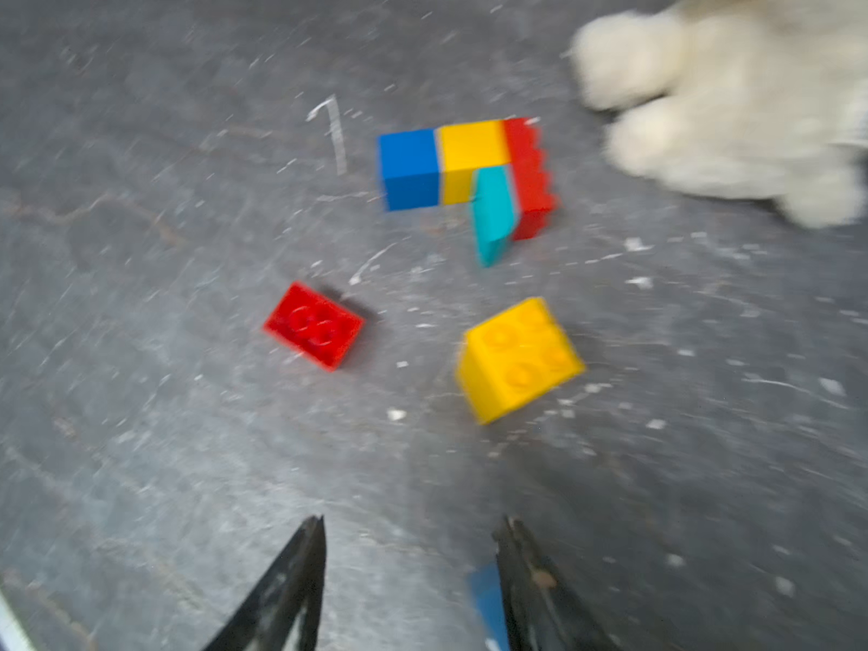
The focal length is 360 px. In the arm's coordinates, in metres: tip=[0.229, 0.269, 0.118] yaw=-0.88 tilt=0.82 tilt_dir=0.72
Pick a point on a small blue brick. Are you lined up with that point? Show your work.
Small blue brick: pixel (484, 595)
Where the gripper would land, going straight down: (426, 503)
Offset right in the picture ≈ 0.028 m
Offset up in the picture ≈ -0.038 m
Picture right, in the arm's axes = (cos(yaw), sin(yaw)) = (cos(-0.88), sin(-0.88)) = (0.637, -0.771)
Picture up, in the arm's axes = (-sin(yaw), cos(yaw)) = (0.771, 0.637)
Move = offset right × picture right + offset up × picture up = 0.028 × (0.637, -0.771) + (-0.038) × (0.771, 0.637) = (-0.011, -0.046) m
Target = tip + move = (0.229, 0.269) + (-0.011, -0.046) = (0.218, 0.223) m
Length of the move = √((-0.011)² + (-0.046)²) = 0.047 m
Lined up (within 0.02 m)? 0.047 ≥ 0.02, so no
